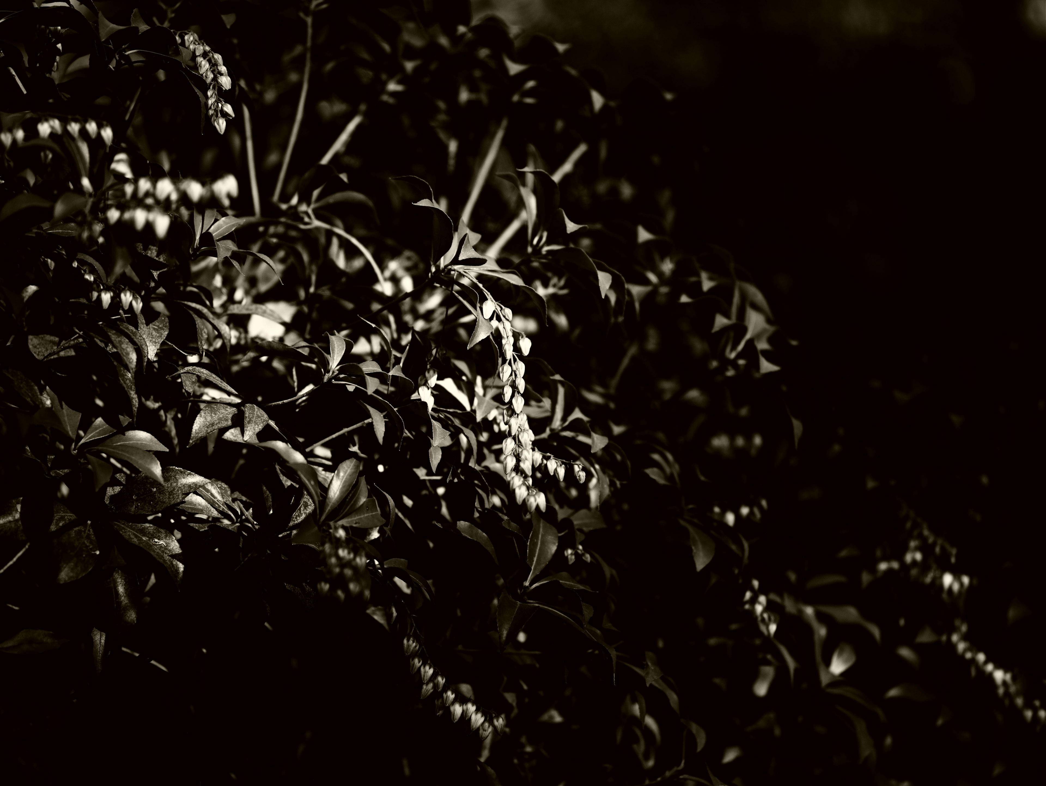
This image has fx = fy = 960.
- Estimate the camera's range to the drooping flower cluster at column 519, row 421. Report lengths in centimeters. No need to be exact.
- about 46 cm
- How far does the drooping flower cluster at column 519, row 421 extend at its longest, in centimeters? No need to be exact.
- about 10 cm
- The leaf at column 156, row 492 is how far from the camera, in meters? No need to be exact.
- about 0.44 m
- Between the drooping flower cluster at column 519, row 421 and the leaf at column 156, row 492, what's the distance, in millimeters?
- about 169 mm
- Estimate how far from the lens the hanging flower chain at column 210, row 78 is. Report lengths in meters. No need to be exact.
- about 0.46 m
